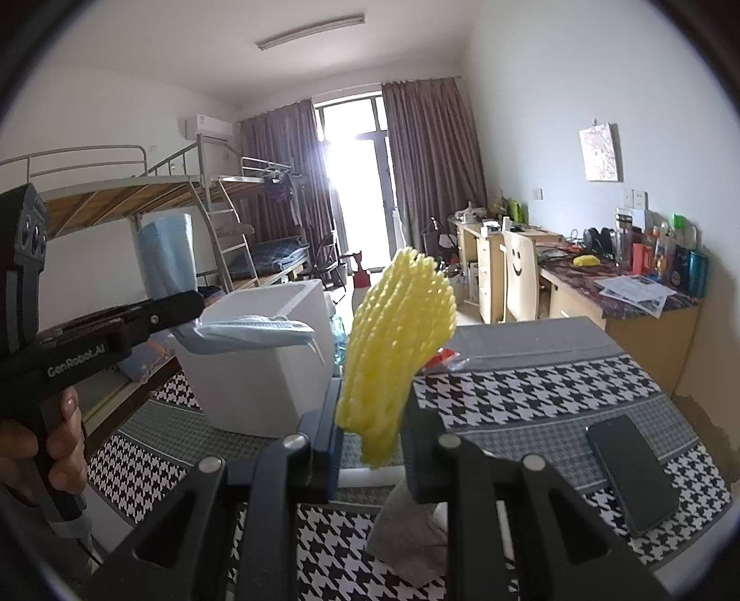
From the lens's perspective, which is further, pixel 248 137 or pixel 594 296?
pixel 248 137

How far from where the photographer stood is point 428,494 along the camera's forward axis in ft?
0.211

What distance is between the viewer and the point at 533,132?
1563 mm

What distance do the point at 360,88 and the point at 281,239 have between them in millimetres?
2499

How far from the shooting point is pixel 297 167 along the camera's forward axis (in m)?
3.446

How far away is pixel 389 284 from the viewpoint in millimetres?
128

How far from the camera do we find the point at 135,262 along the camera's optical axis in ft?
6.210

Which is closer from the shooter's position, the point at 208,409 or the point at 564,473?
the point at 564,473

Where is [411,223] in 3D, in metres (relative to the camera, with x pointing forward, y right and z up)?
(3.583, 0.548, 1.211)

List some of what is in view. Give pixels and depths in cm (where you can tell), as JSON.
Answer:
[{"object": "grey cloth", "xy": [407, 531], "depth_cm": 18.6}, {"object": "yellow foam net sleeve", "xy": [393, 342]}, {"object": "foam box", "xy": [263, 365], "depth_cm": 29.2}, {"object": "dark phone", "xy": [631, 471]}, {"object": "mask", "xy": [166, 254], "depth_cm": 12.8}]

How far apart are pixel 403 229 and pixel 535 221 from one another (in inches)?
76.01

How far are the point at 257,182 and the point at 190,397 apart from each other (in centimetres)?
270.5

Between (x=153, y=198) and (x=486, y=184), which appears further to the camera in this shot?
(x=486, y=184)

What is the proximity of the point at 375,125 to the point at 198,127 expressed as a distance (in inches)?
92.50

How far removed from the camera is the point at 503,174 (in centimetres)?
245.9

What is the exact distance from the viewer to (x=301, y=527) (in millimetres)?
216

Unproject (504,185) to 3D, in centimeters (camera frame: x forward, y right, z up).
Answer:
(250.9, 141.6, 136.7)

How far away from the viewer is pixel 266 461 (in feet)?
0.223
